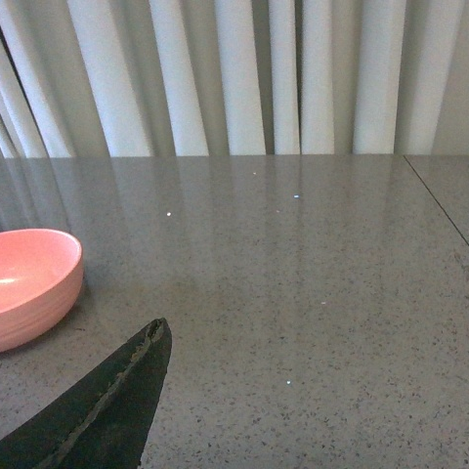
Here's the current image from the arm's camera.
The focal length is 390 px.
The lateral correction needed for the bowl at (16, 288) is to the left.
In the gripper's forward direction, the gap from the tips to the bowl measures 0.216 metres.
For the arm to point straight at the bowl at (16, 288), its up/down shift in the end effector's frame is 0.154 metres down.
